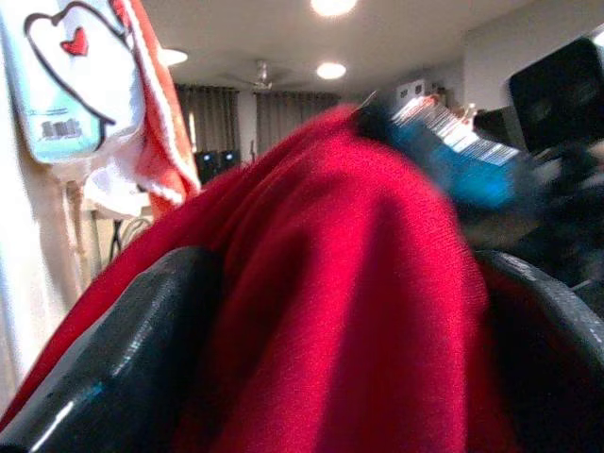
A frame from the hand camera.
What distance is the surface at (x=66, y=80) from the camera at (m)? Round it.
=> About 0.39 m.
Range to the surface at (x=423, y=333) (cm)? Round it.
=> Approximately 6 cm.
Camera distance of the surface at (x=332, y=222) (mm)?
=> It's roughly 67 mm from the lens.
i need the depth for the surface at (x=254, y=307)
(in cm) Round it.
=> It's 7 cm away.
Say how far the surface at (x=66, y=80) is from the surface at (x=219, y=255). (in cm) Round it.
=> I'd say 40 cm.
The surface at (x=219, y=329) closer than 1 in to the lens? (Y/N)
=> N.
